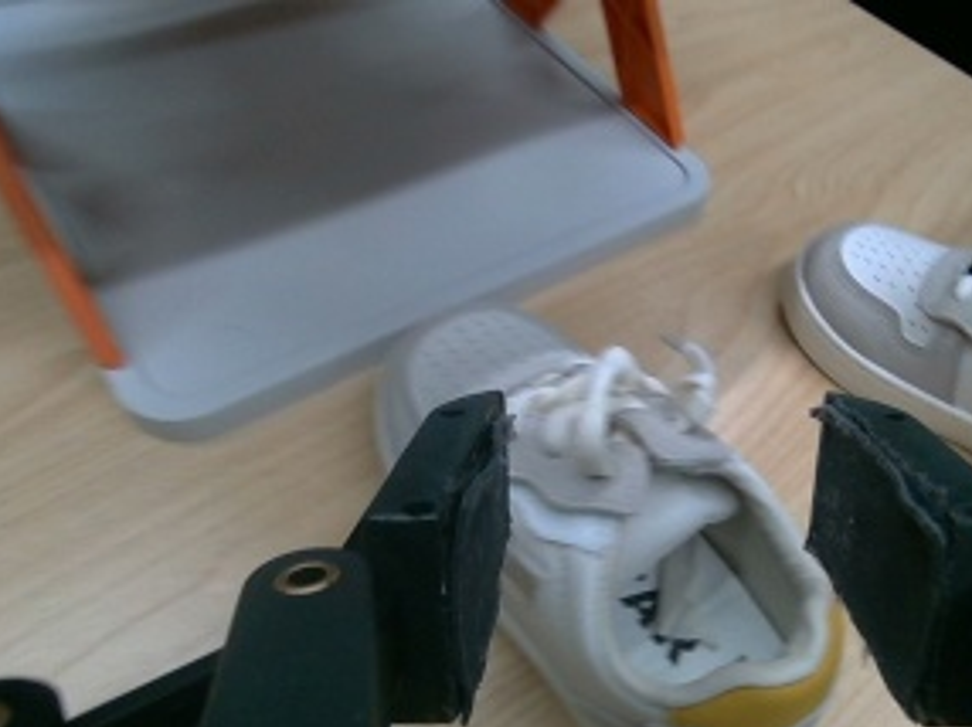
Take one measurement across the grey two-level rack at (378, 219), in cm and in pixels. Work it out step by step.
Physical span ≈ 23.0 cm
Edge pixels: (15, 220), (684, 220)
Apparent span = 684 - 15 = 669 px
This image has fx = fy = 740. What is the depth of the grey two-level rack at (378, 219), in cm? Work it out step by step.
Depth = focal length × physical span / apparent span = 740 × 23.0 / 669 = 25.4 cm
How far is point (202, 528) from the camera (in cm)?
21.3
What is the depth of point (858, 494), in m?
0.091
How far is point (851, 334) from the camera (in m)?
0.263
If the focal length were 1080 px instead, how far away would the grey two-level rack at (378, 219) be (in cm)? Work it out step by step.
Depth = focal length × physical span / apparent span = 1080 × 23.0 / 669 = 37.1 cm
